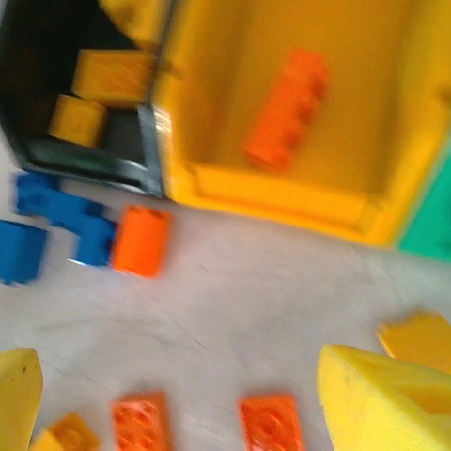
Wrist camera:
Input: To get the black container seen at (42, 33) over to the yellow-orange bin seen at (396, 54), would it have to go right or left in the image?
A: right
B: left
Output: A
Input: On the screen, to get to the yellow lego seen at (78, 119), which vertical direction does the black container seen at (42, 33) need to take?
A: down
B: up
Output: A
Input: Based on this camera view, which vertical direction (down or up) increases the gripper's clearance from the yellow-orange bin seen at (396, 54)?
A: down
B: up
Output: A
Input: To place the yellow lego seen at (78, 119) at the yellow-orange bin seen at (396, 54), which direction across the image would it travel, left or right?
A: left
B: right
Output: B
